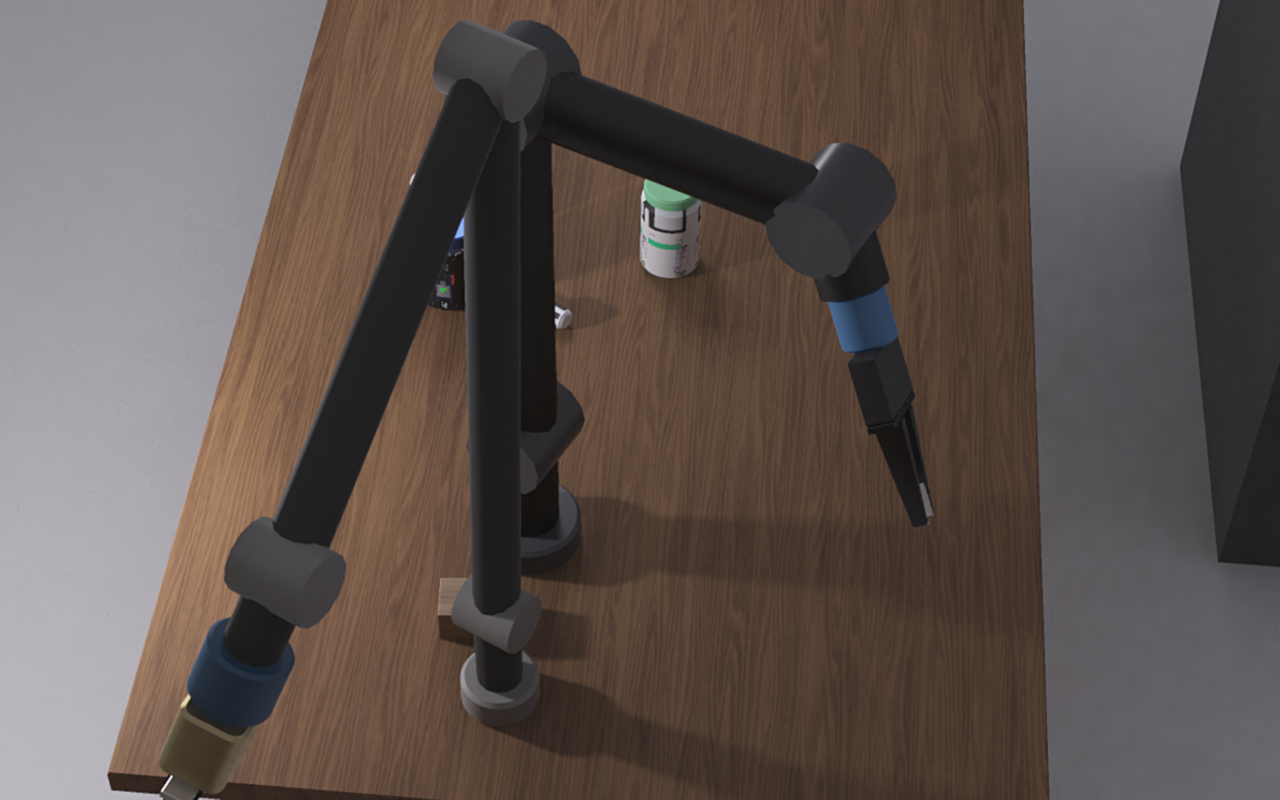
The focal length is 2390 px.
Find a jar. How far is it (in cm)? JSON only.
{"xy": [669, 231], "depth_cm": 259.3}
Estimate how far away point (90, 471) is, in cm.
341.3
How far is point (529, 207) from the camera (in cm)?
203.2
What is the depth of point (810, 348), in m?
2.583
